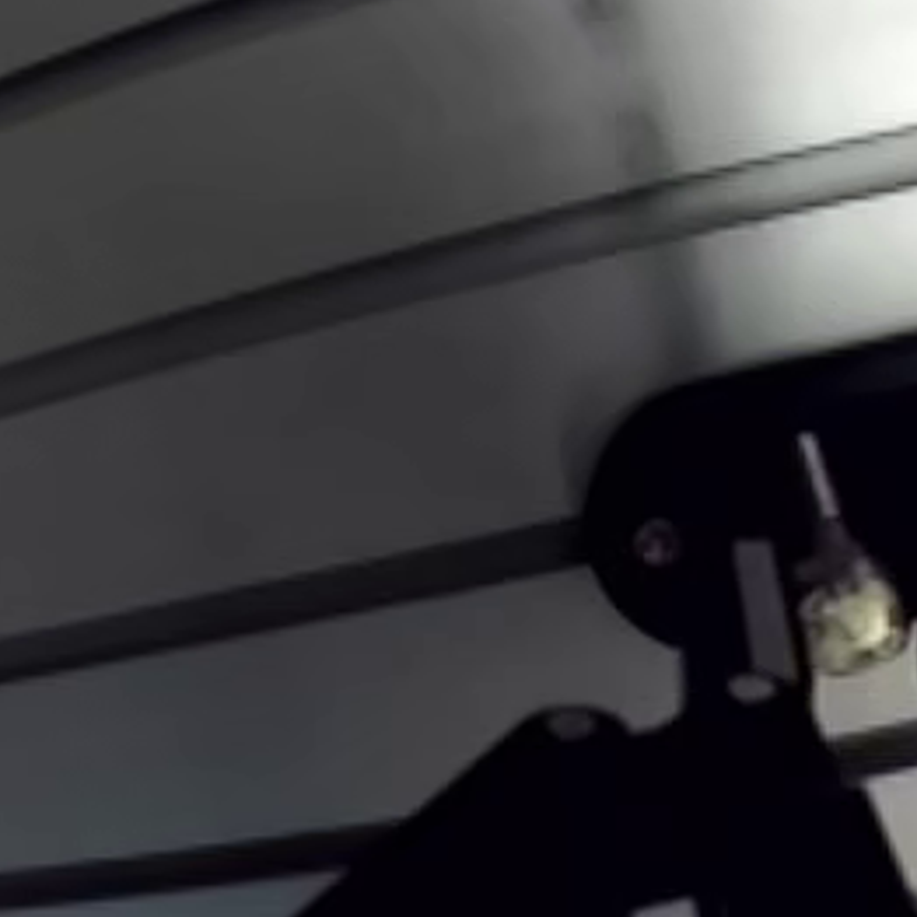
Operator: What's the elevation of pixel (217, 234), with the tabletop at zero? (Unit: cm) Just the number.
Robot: 0.0
